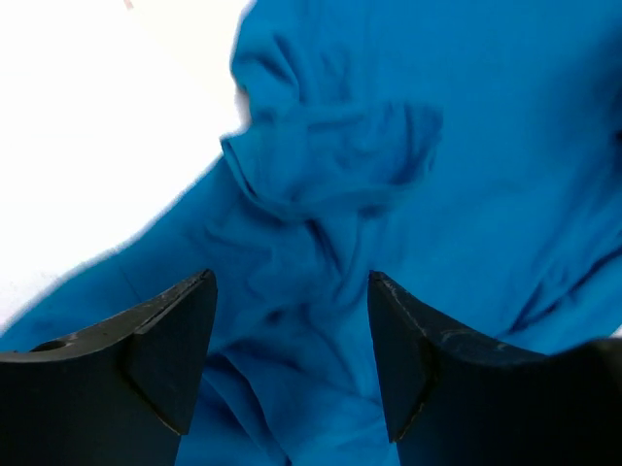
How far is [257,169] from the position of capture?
0.574ft

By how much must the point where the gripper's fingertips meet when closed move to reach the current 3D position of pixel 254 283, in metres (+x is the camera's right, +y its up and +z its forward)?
(-0.020, -0.007, 0.045)

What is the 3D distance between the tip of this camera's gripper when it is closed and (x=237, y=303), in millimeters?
53

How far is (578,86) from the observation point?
10.58 inches

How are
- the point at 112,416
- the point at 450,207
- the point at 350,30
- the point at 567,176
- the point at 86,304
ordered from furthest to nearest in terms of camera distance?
the point at 567,176
the point at 450,207
the point at 350,30
the point at 86,304
the point at 112,416

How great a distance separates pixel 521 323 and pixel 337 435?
149mm

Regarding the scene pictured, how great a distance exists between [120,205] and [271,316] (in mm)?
95

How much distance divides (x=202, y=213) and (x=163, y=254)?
0.03m

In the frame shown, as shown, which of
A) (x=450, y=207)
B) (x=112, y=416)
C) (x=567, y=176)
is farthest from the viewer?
(x=567, y=176)

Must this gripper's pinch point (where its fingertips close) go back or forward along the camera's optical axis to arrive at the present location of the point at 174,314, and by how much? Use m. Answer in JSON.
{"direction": "back", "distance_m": 0.046}

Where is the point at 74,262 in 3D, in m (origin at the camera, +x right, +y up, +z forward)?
(-0.113, -0.013, 0.186)

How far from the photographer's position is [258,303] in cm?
19.4

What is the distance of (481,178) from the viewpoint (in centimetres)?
24.8

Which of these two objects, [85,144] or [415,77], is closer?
[85,144]

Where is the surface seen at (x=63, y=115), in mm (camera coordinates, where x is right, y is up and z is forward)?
(-115, 58, 180)

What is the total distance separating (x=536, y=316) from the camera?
10.48 inches

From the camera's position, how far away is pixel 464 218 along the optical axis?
24.6 cm

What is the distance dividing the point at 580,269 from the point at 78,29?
347 millimetres

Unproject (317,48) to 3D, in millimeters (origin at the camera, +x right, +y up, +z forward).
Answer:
(7, 103, 208)

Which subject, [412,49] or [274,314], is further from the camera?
[412,49]

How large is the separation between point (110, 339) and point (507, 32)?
0.944 feet

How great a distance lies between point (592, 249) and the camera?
280mm

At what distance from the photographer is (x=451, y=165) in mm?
240

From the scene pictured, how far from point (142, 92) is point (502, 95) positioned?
0.22 meters

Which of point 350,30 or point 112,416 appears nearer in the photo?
point 112,416

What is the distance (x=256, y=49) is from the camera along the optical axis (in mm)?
189

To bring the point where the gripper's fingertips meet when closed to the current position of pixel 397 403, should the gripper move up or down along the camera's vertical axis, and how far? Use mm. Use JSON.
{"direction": "down", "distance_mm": 27}
